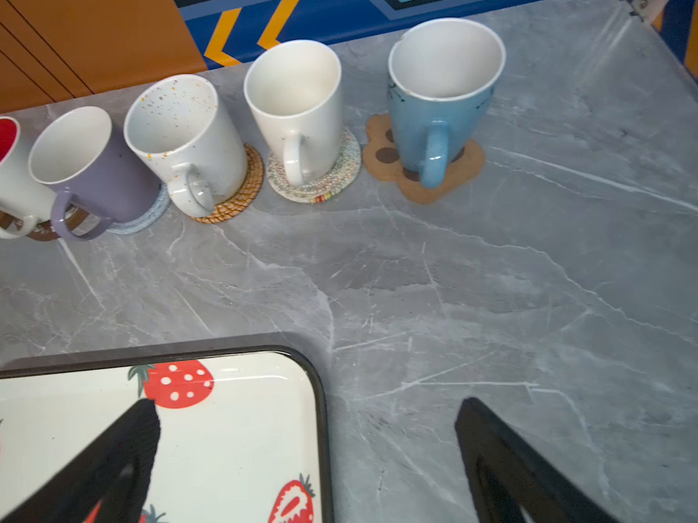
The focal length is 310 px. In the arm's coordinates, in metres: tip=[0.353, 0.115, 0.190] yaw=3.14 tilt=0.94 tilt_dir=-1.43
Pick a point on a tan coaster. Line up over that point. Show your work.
Tan coaster: at (382, 163)
Going straight down, the gripper lands at: (352, 405)
Gap right in the picture ≈ 0.048 m
Gap up in the picture ≈ 0.213 m
Picture right, in the arm's axes = (cos(yaw), sin(yaw)) = (cos(3.14), sin(3.14)) = (-1.000, 0.002)
Picture up, in the arm's axes = (-sin(yaw), cos(yaw)) = (-0.002, -1.000)
Move = gap right × picture right + gap up × picture up = 0.048 × (-1.000, 0.002) + 0.213 × (-0.002, -1.000) = (-0.048, -0.213) m
Goal = tip + move = (0.353, 0.115) + (-0.048, -0.213) = (0.305, -0.098) m
Distance to move = √((-0.048)² + (-0.213)²) = 0.218 m
Lined up before the move (within 0.02 m)? 0.218 ≥ 0.02, so no
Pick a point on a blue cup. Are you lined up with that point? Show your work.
Blue cup: at (447, 57)
Going straight down, the gripper lands at: (352, 405)
Gap right in the picture ≈ 0.104 m
Gap up in the picture ≈ 0.243 m
Picture right, in the arm's axes = (cos(yaw), sin(yaw)) = (cos(3.14), sin(3.14)) = (-1.000, 0.002)
Picture up, in the arm's axes = (-sin(yaw), cos(yaw)) = (-0.002, -1.000)
Move = gap right × picture right + gap up × picture up = 0.104 × (-1.000, 0.002) + 0.243 × (-0.002, -1.000) = (-0.104, -0.243) m
Goal = tip + move = (0.353, 0.115) + (-0.104, -0.243) = (0.249, -0.128) m
Distance to move = √((-0.104)² + (-0.243)²) = 0.264 m
Lined up (within 0.02 m)? 0.264 ≥ 0.02, so no
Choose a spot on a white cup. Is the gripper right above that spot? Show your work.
White cup: at (292, 78)
Going straight down, the gripper lands at: (352, 405)
Gap right in the picture ≈ -0.030 m
Gap up in the picture ≈ 0.257 m
Picture right, in the arm's axes = (cos(yaw), sin(yaw)) = (cos(3.14), sin(3.14)) = (-1.000, 0.002)
Picture up, in the arm's axes = (-sin(yaw), cos(yaw)) = (-0.002, -1.000)
Move = gap right × picture right + gap up × picture up = -0.030 × (-1.000, 0.002) + 0.257 × (-0.002, -1.000) = (0.029, -0.257) m
Goal = tip + move = (0.353, 0.115) + (0.029, -0.257) = (0.382, -0.142) m
Distance to move = √(0.029² + (-0.257)²) = 0.259 m
Lined up (within 0.02 m)? 0.259 ≥ 0.02, so no
